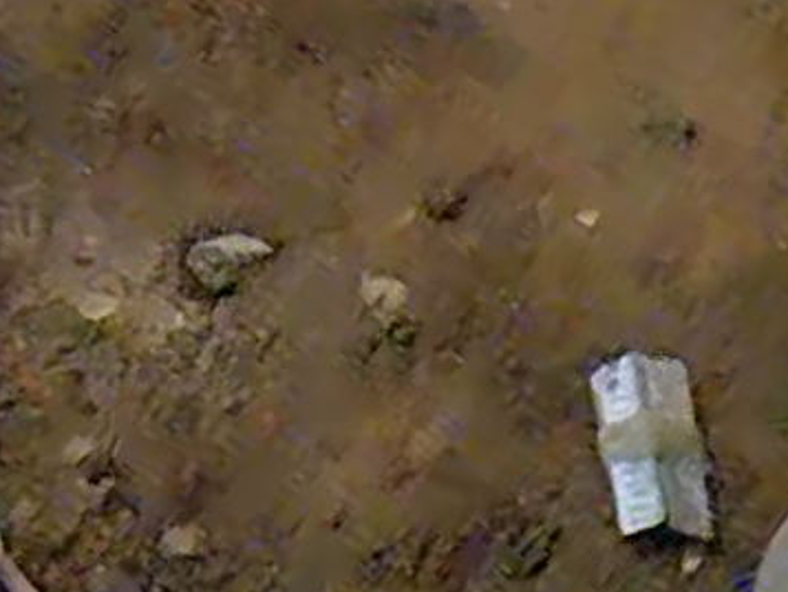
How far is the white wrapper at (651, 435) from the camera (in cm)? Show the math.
Opposite edges: (633, 351), (676, 537)
Actual size ≈ 9.9 cm
Apparent size = √((676 − 633)² + (537 − 351)²) = 191 px
Focal length ≈ 1340 px
Depth = focal length × actual size / apparent size = 1340 × 9.9 / 191 = 69.5 cm
